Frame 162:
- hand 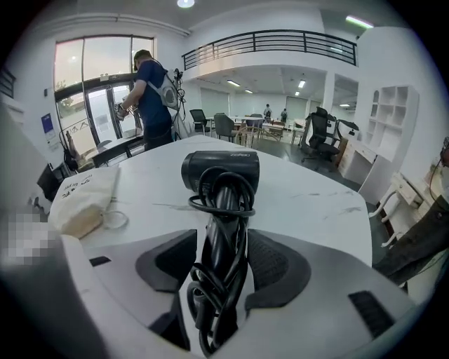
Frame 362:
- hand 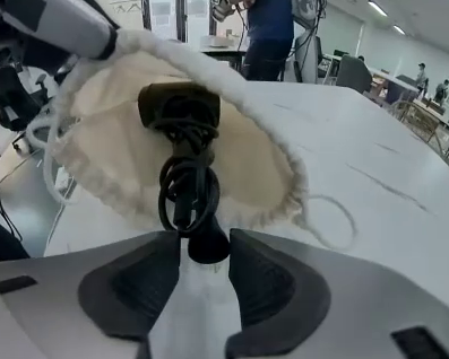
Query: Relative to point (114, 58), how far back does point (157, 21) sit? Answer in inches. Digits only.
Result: 96.2
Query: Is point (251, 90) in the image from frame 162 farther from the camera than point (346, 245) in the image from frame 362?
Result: Yep
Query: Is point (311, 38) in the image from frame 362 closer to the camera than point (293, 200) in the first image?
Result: Nope
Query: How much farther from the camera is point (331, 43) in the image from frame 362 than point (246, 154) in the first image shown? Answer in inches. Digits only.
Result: 146.1
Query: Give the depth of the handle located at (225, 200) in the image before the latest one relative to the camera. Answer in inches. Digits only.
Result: 4.3
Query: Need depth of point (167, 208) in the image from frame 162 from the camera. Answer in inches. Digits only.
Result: 6.4
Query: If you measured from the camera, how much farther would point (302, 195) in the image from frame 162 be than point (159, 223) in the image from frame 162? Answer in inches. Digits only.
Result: 1.3
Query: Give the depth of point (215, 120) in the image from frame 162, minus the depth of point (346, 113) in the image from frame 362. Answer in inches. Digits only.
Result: 60.9
